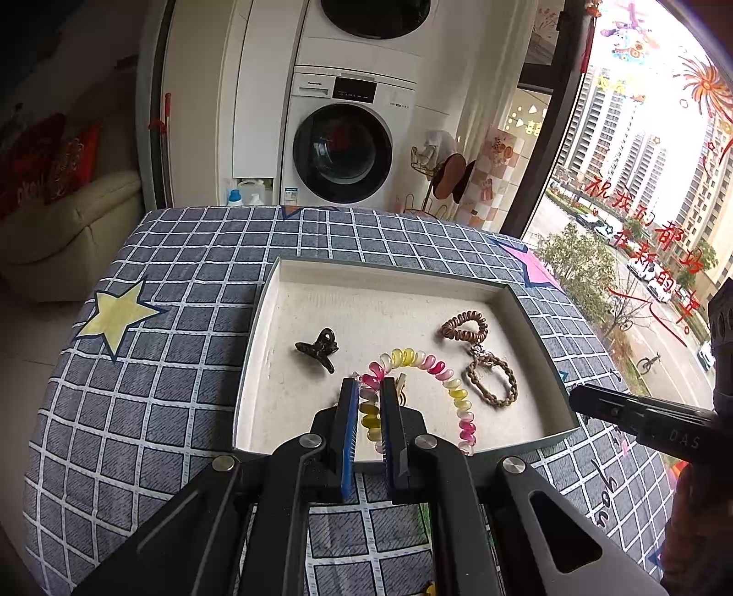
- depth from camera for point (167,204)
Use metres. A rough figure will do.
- approx. 0.88 m
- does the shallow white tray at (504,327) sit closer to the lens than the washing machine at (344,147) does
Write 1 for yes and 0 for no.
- 1
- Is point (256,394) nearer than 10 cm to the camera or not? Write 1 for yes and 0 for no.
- 0
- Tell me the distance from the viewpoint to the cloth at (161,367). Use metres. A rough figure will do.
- approx. 0.20 m
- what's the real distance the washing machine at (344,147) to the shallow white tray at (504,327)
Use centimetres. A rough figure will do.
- approx. 116 cm
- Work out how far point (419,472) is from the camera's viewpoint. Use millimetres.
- approx. 69 mm
